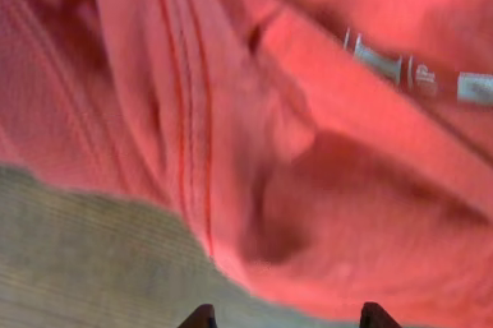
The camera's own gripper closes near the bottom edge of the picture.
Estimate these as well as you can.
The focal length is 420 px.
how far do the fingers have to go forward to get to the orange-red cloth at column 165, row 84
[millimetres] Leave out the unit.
59
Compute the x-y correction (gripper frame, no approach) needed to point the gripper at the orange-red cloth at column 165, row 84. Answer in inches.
1.5 to the left, then 1.6 up
